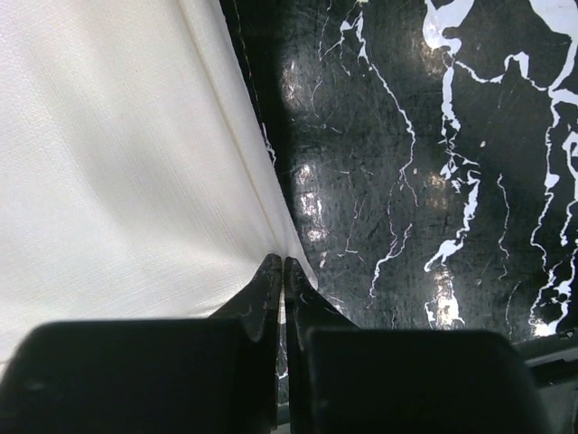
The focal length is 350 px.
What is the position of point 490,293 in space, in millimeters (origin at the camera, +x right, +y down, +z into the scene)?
(108, 39, 189)

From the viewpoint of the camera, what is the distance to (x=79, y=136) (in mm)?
128

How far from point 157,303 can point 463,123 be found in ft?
0.518

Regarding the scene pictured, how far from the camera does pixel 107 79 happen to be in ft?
0.396

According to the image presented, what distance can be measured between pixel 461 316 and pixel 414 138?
107mm

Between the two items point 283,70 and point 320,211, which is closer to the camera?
point 283,70

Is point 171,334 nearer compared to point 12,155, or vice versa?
point 171,334

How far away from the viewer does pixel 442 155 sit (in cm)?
15.3

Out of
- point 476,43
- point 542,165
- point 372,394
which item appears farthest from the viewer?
point 542,165

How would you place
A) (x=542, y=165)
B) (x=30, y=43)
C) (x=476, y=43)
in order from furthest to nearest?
1. (x=542, y=165)
2. (x=476, y=43)
3. (x=30, y=43)

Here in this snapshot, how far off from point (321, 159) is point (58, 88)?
9.9cm

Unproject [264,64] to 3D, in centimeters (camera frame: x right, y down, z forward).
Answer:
(-1.0, -5.8, 13.0)

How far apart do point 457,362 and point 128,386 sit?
3.0cm

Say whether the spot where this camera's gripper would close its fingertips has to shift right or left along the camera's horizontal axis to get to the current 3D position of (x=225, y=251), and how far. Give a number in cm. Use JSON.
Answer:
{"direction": "left", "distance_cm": 2.6}

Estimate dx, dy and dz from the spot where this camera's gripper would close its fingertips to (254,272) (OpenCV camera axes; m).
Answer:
(-0.014, 0.004, 0.010)

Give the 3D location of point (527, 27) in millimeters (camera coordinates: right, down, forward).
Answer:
(92, -75, 136)

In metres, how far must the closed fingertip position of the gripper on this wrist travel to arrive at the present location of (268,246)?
0.012

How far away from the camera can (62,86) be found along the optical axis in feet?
0.395

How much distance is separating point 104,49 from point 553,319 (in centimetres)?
25.9

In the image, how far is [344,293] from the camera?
17.7cm

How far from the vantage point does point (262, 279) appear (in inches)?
4.45

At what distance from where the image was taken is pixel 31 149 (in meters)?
0.128

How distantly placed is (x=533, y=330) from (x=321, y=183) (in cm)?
16.1

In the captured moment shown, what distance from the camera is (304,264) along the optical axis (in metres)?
0.166

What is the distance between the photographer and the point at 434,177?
157 mm

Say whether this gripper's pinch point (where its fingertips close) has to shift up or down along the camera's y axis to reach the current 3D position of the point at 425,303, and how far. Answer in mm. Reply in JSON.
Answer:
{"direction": "down", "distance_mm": 25}

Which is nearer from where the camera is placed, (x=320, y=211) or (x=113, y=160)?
(x=113, y=160)
